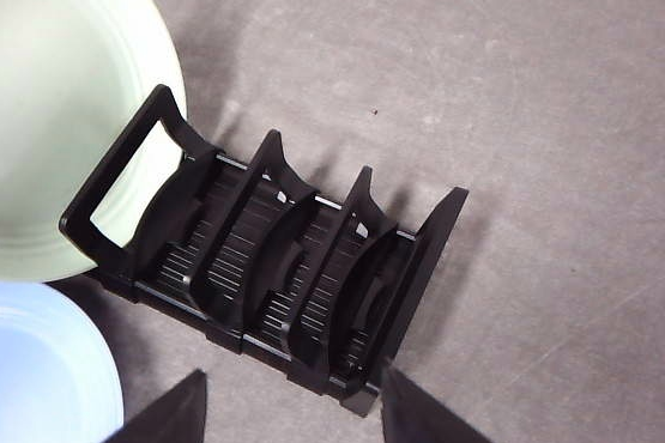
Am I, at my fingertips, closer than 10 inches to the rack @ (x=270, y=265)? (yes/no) Yes
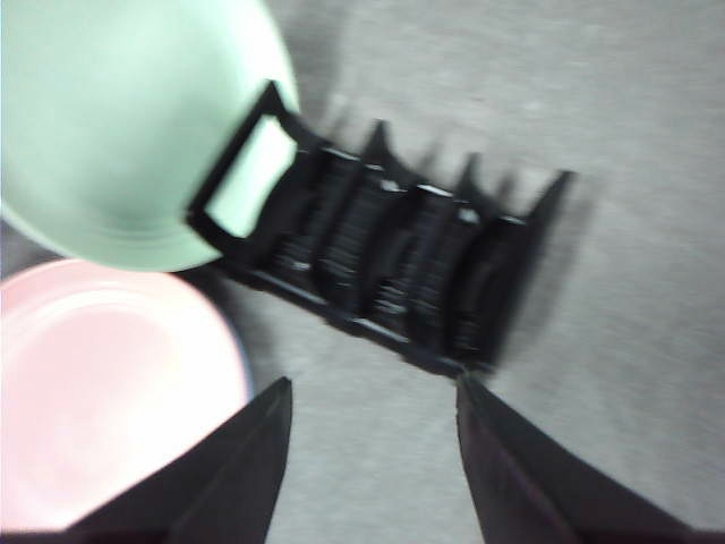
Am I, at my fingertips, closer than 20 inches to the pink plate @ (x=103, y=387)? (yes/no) Yes
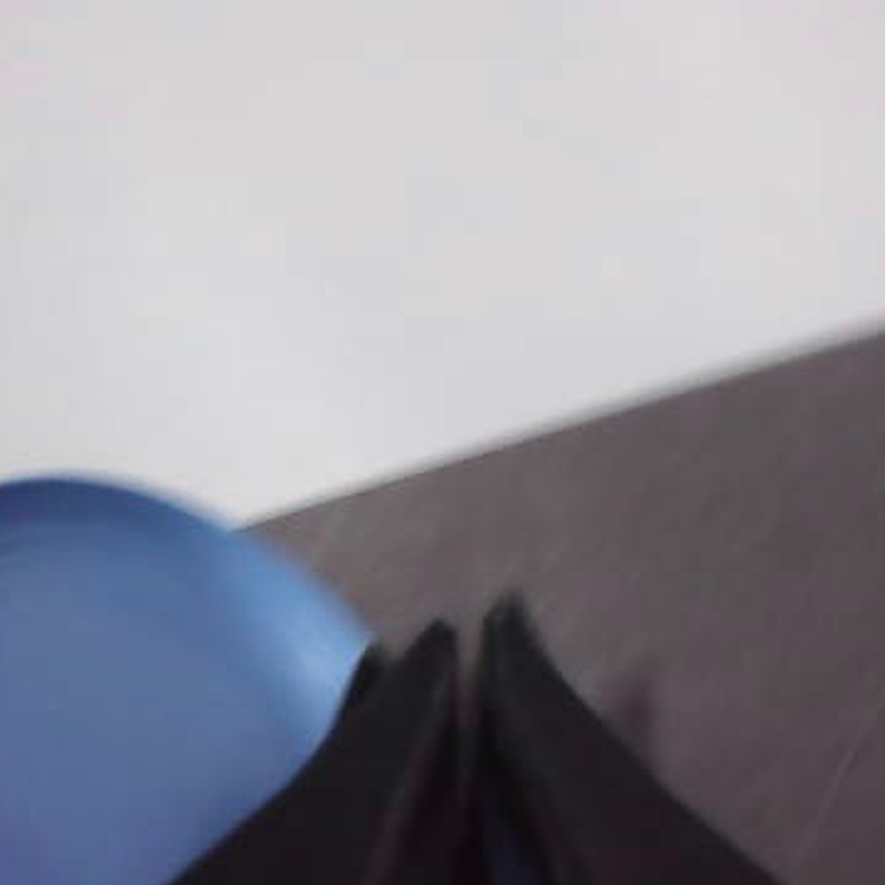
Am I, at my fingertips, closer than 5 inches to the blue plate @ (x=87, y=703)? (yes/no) No
